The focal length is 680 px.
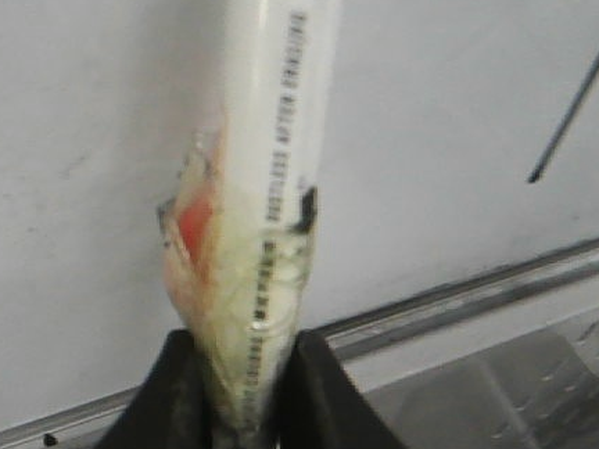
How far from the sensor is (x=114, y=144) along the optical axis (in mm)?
121

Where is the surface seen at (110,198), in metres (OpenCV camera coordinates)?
(-0.037, -0.005, 0.132)

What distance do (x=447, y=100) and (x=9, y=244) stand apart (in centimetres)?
9.8

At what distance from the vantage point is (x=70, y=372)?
0.18 m

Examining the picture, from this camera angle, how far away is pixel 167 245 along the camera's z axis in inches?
4.39

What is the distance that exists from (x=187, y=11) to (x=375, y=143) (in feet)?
0.20

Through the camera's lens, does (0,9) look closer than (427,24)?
Yes

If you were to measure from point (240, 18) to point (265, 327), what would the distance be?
0.149 feet

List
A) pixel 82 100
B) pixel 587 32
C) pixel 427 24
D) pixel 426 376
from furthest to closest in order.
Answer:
pixel 426 376, pixel 587 32, pixel 427 24, pixel 82 100

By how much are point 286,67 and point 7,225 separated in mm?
70

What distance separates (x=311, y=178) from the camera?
0.09 m

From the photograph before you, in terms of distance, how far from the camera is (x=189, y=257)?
0.346 feet

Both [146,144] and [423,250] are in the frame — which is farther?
[423,250]

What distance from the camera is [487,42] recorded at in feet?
0.48

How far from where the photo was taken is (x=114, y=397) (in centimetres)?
19.7

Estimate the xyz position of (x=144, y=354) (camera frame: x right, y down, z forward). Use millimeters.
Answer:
(-42, 35, 186)

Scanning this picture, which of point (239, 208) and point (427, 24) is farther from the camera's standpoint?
point (427, 24)

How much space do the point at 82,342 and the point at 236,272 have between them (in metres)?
0.09

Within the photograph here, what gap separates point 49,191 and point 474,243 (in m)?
0.14

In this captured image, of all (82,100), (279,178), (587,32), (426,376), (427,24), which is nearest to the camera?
(279,178)

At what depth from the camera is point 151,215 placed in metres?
0.14

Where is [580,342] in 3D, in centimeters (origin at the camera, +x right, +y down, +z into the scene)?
(15.1, 6.3, 39.0)

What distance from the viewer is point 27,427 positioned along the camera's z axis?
189mm
